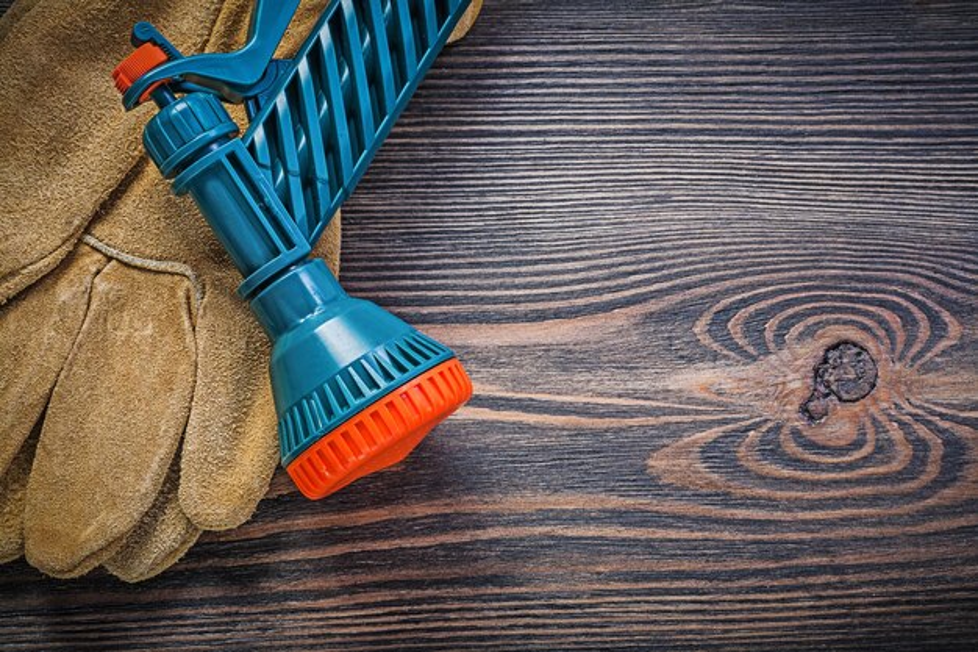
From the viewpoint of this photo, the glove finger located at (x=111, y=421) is 355 mm away.
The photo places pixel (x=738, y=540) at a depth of 387 mm.
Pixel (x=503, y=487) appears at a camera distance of 385 mm.
